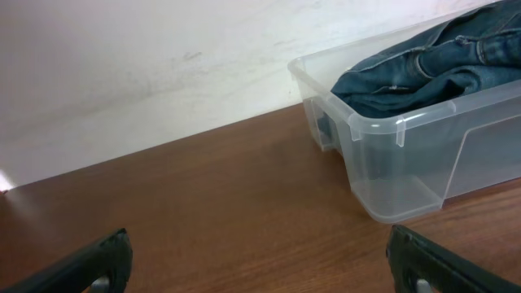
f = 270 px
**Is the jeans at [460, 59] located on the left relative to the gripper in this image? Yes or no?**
No

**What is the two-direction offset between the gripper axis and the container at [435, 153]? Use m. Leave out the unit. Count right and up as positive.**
0.159, -0.038

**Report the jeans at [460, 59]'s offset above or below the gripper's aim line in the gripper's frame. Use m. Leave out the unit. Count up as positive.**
0.042

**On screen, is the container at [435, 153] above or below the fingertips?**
Above

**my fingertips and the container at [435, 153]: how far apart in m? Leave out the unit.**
0.216

